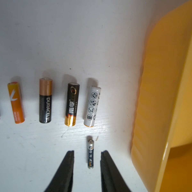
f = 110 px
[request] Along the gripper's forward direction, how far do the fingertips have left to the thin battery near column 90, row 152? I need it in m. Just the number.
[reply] 0.039
